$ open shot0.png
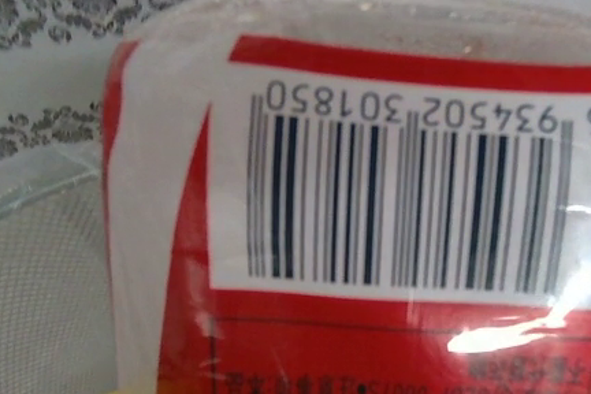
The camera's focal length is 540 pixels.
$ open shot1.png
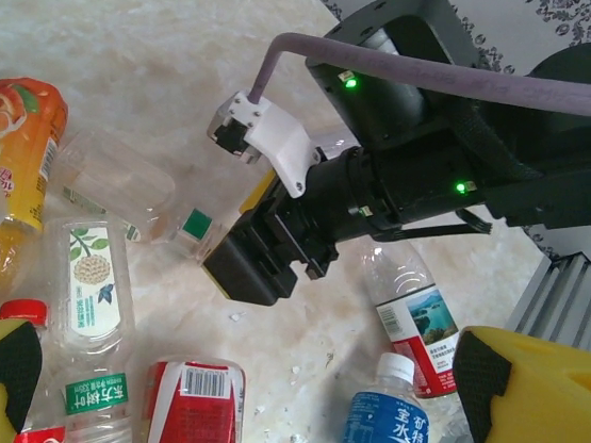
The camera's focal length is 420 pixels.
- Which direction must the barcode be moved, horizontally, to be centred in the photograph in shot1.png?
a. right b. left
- a
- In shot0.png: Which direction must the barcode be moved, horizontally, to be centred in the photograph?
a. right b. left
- b
